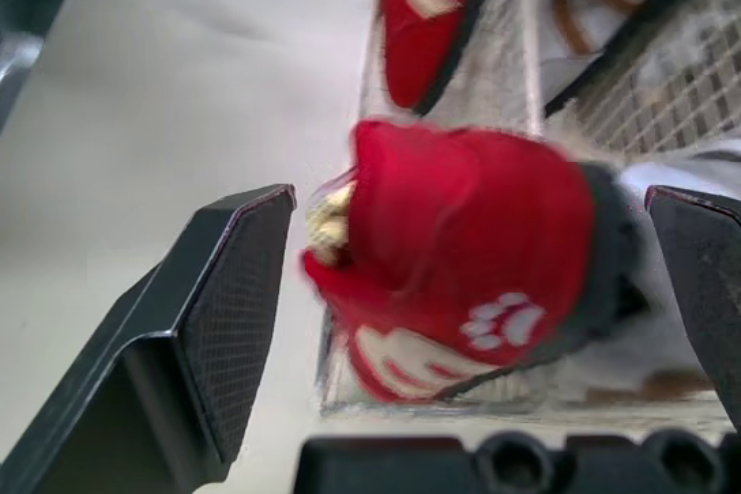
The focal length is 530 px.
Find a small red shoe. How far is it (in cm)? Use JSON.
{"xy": [473, 268], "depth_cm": 10.7}
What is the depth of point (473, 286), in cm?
10.9
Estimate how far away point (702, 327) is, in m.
0.09
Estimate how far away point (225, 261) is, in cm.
7.0
